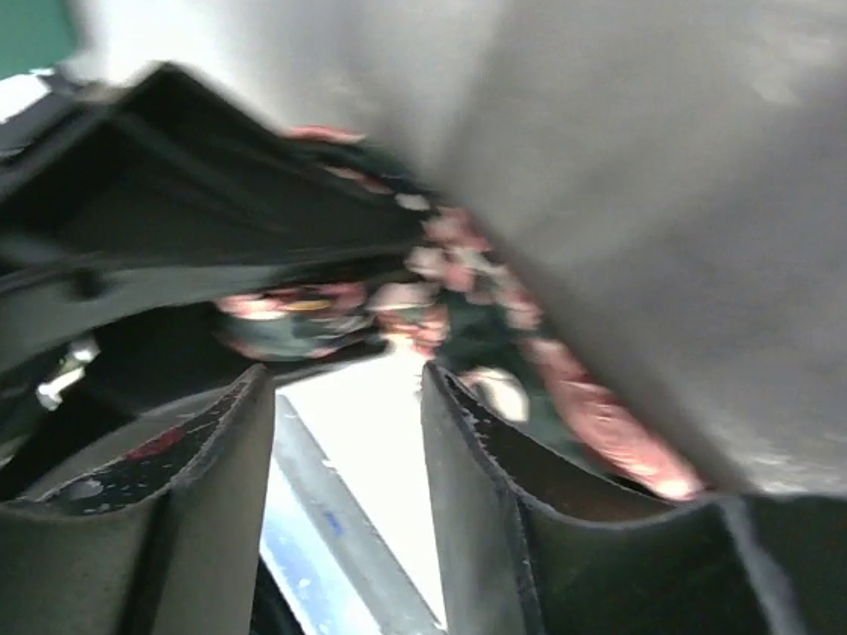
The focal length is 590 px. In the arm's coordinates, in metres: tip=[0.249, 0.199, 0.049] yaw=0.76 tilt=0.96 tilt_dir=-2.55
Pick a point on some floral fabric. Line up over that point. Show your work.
Floral fabric: at (456, 303)
Where the gripper would land: (441, 327)
Error right in the image ≈ 0.003 m
Error up in the image ≈ 0.012 m
Image right, in the arm's axes = (cos(yaw), sin(yaw)) = (cos(0.76), sin(0.76)) = (0.725, 0.689)
Image up, in the arm's axes = (-sin(yaw), cos(yaw)) = (-0.689, 0.725)
Move = error right × image right + error up × image up = 0.003 × (0.725, 0.689) + 0.012 × (-0.689, 0.725) = (-0.006, 0.011) m
New position = tip + move = (0.249, 0.199) + (-0.006, 0.011) = (0.243, 0.210) m
Distance to move = √((-0.006)² + 0.011²) = 0.013 m
Lined up already (within 0.02 m)? 0.013 < 0.02, so yes
